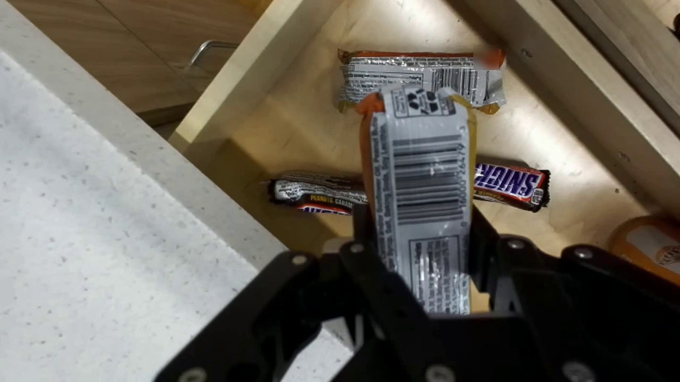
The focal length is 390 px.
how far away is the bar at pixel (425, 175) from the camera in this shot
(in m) approx. 0.138 m
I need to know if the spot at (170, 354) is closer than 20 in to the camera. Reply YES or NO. YES
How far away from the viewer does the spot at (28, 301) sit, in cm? approx. 21.8 cm
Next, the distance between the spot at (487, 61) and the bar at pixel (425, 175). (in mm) approx. 183 mm
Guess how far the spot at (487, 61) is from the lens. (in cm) approx. 28.0 cm
